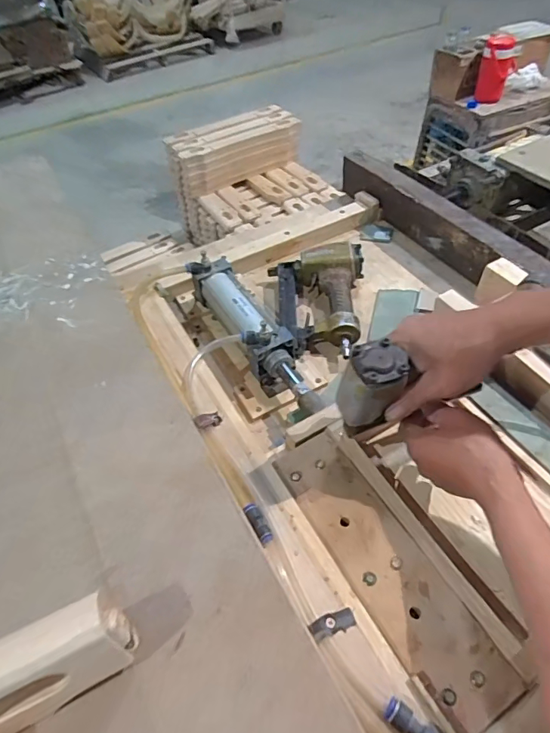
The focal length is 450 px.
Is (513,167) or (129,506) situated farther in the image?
(513,167)

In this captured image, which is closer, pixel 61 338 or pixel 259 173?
pixel 61 338

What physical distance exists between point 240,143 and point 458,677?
5.510 ft

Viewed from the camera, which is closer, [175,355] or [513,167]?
[175,355]

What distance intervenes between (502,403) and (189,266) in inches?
19.19

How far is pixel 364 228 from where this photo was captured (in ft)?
2.926

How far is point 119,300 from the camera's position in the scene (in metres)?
0.571

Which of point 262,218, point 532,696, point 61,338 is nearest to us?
point 532,696

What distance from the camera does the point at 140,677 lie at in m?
0.306

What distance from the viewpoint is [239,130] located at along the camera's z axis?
1.640 metres

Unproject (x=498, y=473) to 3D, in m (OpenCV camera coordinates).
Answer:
(0.185, 0.089, 0.376)

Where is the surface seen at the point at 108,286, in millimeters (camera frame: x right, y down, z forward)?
(-216, -104, 585)

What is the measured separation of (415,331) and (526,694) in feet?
0.999

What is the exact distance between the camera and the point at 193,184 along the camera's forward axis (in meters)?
1.611

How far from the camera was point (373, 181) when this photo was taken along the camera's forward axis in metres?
0.878

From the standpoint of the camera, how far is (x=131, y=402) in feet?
1.506

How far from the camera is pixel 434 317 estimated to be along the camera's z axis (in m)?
0.431

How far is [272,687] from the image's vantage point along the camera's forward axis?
0.987ft

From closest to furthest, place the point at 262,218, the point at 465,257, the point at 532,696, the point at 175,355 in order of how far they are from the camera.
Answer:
the point at 532,696 → the point at 175,355 → the point at 465,257 → the point at 262,218

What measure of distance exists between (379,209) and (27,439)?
28.97 inches

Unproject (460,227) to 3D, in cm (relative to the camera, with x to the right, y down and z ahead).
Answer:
(30.6, -22.9, 74.8)

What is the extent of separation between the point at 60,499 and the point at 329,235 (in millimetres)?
673

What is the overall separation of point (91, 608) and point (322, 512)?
25.0cm
